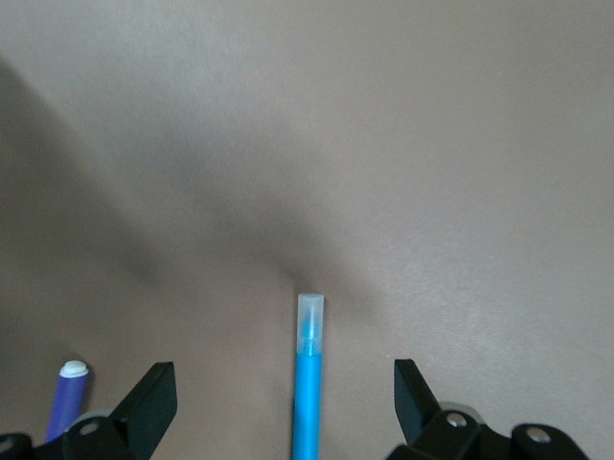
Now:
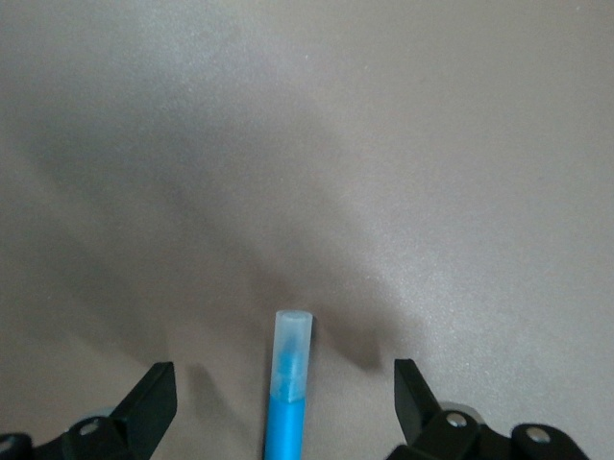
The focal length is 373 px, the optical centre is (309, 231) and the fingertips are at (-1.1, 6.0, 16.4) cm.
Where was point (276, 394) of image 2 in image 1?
[300, 351]
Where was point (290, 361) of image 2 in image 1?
[309, 327]
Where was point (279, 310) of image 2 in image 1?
[299, 293]
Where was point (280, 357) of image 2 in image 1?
[302, 325]
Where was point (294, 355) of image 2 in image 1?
[312, 323]
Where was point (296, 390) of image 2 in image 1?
[315, 347]
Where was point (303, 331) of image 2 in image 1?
[317, 307]
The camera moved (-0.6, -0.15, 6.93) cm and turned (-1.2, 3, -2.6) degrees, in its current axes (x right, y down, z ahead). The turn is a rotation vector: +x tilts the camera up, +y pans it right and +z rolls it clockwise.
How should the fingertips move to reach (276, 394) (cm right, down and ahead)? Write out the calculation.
In image 1: (300, 351)
Lens distortion: small
Corrected for the turn = (300, 351) rotated by (1.2, -3, 2.6) degrees = (275, 342)
Shift in y = 342 - 394 = -52 px
Pixels from centre = 342 - 231 = 111 px
Depth = (focal length * move down - pixels from centre * move ahead) / shift = (373 * (-0.15) - 111 * 6.93) / (-52) = (-55.95 - 769.23) / (-52) = -825.18 / (-52) = 15.9 cm
Right of the camera = (x - centre x) * depth / focal length = (276 - 309) * 15.9 / 373 = -1.4 cm
Down from the camera = (y - centre y) * depth / focal length = (394 - 231) * 15.9 / 373 = 6.9 cm
Offset = (right, down, depth) - fingertips = (-1.4, 6.9, 15.9) - (-1.1, 6.0, 16.4) = (-0.3, 0.9, -0.5) cm
Would closing now pinch that exact spot? yes
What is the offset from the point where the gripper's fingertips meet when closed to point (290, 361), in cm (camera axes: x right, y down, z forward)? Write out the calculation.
In image 1: (309, 327)
Lens distortion: small
Corrected for the turn = (309, 327) rotated by (1.2, -3, 2.6) degrees = (285, 318)
Shift in y = 318 - 361 = -43 px
Pixels from centre = 318 - 231 = 87 px
Depth = (focal length * move down - pixels from centre * move ahead) / shift = (373 * (-0.15) - 87 * 6.93) / (-43) = (-55.95 - 602.91) / (-43) = -658.86 / (-43) = 15.3 cm
Right of the camera = (x - centre x) * depth / focal length = (290 - 309) * 15.3 / 373 = -0.8 cm
Down from the camera = (y - centre y) * depth / focal length = (361 - 231) * 15.3 / 373 = 5.3 cm
Offset = (right, down, depth) - fingertips = (-0.8, 5.3, 15.3) - (-1.1, 6.0, 16.4) = (0.3, -0.7, -1.1) cm
Would closing now pinch that exact spot? yes
